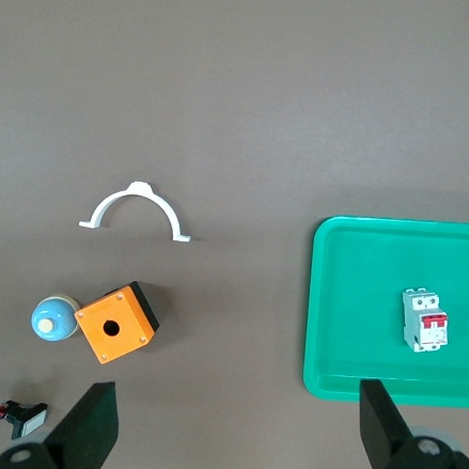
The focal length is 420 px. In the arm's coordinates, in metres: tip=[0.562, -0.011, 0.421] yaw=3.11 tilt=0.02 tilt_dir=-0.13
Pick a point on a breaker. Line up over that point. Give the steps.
Breaker: at (425, 329)
Spot straight below the gripper: (260, 246)
Error right in the picture ≈ 0.209 m
Error up in the picture ≈ -0.101 m
Picture right, in the arm's axes = (cos(yaw), sin(yaw)) = (cos(3.11), sin(3.11)) = (-1.000, 0.032)
Picture up, in the arm's axes = (-sin(yaw), cos(yaw)) = (-0.032, -1.000)
Move = error right * picture right + error up * picture up = 0.209 * (-1.000, 0.032) + (-0.101) * (-0.032, -1.000) = (-0.206, 0.108) m
Target = tip + move = (0.562, -0.011) + (-0.206, 0.108) = (0.356, 0.097) m
Length of the move = sqrt((-0.206)^2 + 0.108^2) = 0.233 m
Lined up to begin with (within 0.02 m)? 0.233 >= 0.02, so no
